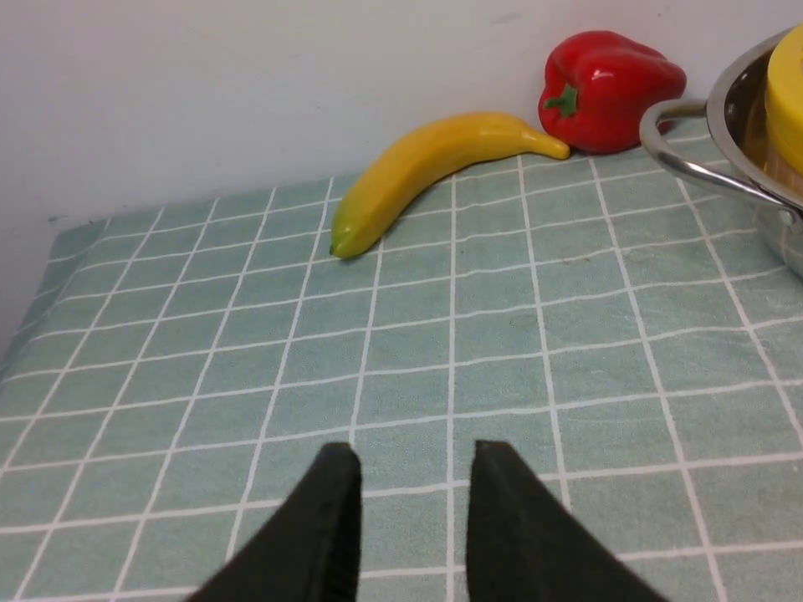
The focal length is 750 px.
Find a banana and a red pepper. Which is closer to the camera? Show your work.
Banana: at (437, 171), depth ≈ 52.9 cm
Red pepper: at (608, 88), depth ≈ 47.8 cm
Comparison: 47.8 < 52.9
Answer: red pepper
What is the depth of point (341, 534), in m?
0.091
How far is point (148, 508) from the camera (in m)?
0.351
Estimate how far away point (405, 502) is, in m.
0.320
